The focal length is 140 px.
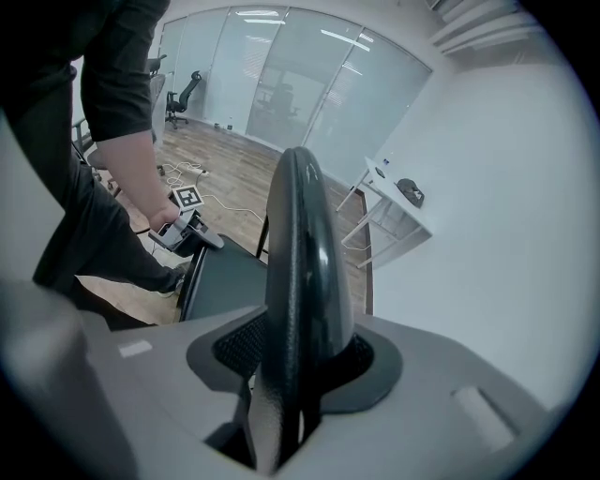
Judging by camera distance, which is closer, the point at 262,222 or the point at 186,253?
the point at 186,253

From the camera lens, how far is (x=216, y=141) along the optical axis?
79.15 inches

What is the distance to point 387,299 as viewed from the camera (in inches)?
39.59

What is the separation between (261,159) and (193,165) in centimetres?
98.7

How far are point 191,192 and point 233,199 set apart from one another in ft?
3.79

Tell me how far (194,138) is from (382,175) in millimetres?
2914

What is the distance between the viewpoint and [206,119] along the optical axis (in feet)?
7.57

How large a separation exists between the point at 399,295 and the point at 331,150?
2347 mm

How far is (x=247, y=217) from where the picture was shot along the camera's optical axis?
129.6 centimetres

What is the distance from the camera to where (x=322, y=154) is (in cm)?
229.3

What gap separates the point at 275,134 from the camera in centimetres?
228.3

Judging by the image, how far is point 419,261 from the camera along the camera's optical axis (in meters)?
0.88

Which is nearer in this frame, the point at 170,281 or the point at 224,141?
the point at 170,281

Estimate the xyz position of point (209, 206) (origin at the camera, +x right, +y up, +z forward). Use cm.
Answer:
(-82.6, 27.9, 122.2)

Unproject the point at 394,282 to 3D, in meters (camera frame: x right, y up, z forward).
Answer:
(0.828, -0.395, 1.028)

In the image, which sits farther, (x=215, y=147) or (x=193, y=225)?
(x=215, y=147)

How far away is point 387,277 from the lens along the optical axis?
112.8cm
